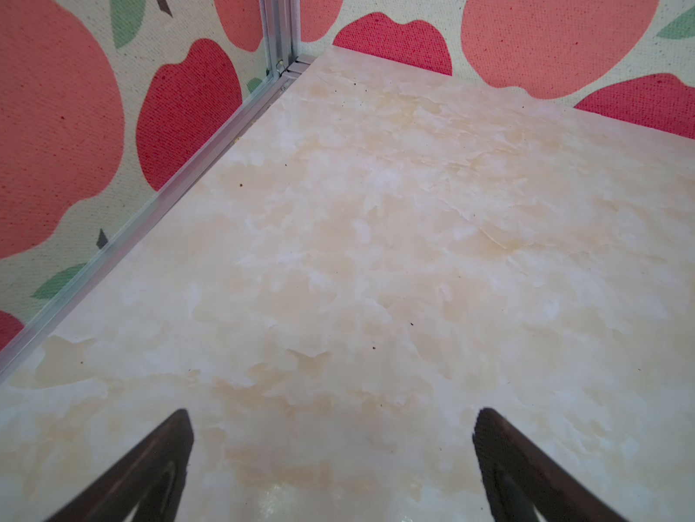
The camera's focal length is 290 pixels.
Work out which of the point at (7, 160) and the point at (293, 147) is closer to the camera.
Going with the point at (7, 160).
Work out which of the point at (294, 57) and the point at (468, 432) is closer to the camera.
Going with the point at (468, 432).
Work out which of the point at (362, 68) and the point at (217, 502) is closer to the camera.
Going with the point at (217, 502).
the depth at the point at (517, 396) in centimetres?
I'd say 18.7 centimetres.
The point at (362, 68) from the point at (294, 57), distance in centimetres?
Approximately 12.0 centimetres.
